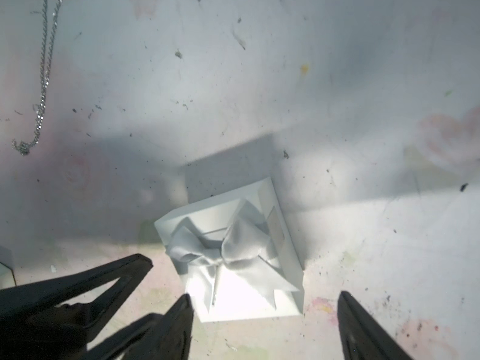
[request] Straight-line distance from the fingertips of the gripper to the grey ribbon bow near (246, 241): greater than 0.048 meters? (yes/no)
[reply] No.
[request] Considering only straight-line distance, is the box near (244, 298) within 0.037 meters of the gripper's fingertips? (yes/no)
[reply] Yes.
